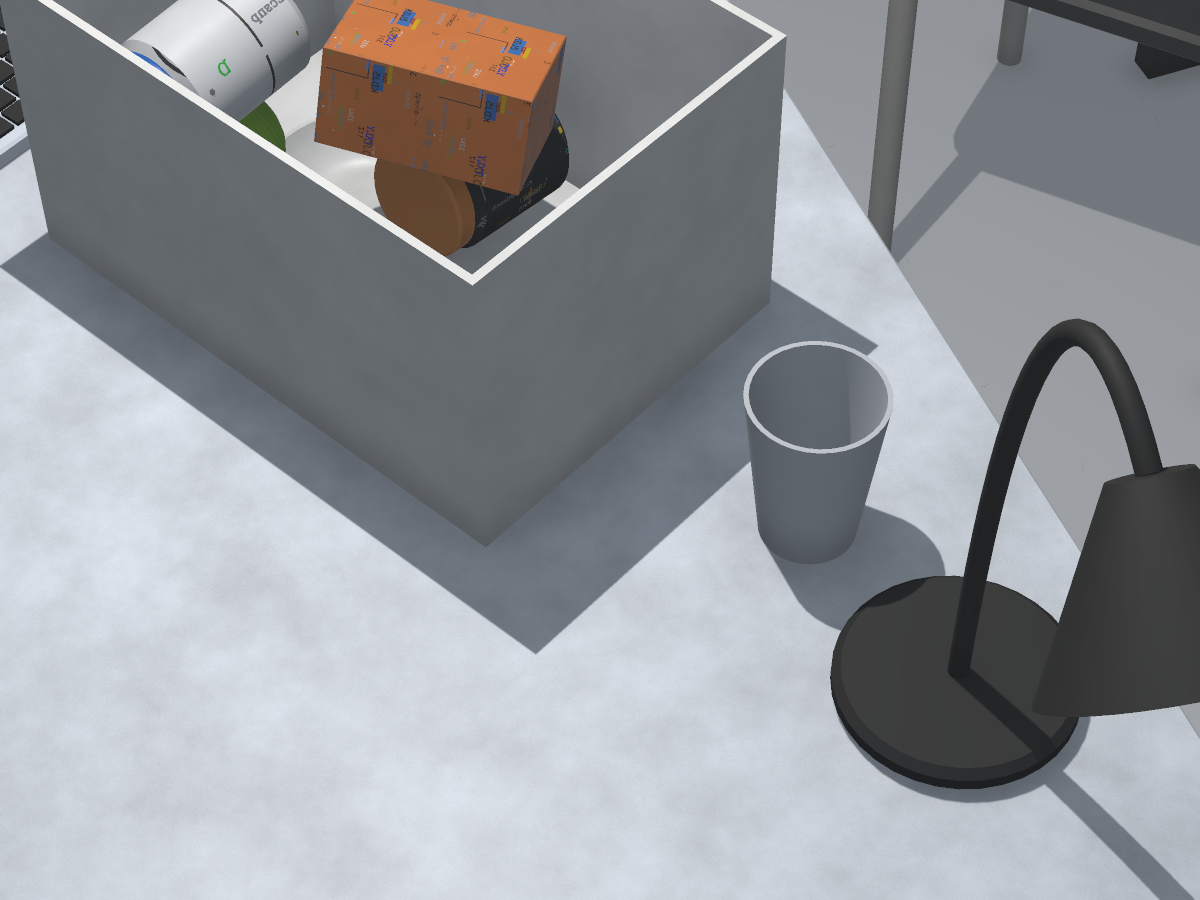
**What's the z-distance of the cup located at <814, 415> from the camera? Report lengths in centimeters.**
164

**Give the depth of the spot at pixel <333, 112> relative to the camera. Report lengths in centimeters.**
168

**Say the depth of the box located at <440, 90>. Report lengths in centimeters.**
165

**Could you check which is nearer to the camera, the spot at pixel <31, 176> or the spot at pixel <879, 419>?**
spot at pixel <879, 419>

